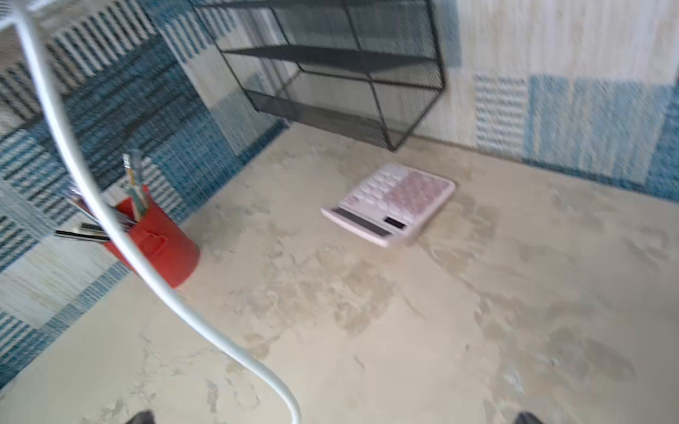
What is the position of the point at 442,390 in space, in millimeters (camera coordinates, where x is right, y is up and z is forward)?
(95, -155, 330)

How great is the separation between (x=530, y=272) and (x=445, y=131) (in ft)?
0.850

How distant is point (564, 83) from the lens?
0.407 meters

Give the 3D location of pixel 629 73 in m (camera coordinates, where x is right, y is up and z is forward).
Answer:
(0.280, 0.124, 0.360)

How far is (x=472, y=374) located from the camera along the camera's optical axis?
33.0 cm

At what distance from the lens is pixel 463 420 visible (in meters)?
0.309

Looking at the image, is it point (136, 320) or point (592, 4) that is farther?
point (136, 320)

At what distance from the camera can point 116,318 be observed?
21.93 inches

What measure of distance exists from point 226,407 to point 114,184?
1.463ft

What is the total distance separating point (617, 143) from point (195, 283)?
22.48 inches

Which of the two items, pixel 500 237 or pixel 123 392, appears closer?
pixel 500 237

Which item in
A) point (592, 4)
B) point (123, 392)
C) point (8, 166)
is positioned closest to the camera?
point (592, 4)

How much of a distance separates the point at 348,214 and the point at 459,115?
8.40 inches

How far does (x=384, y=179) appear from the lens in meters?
0.524

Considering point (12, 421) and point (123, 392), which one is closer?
point (123, 392)

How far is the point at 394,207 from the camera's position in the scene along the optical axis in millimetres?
475

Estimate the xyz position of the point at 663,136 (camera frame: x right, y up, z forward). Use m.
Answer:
(0.324, 0.070, 0.371)

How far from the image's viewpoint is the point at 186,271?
559 mm

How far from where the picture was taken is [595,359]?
1.004 ft

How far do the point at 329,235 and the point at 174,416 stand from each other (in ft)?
0.921

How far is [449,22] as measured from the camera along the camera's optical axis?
457mm

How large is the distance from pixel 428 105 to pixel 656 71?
0.748 ft

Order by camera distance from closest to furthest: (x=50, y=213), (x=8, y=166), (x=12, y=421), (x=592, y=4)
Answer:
(x=592, y=4) → (x=12, y=421) → (x=8, y=166) → (x=50, y=213)
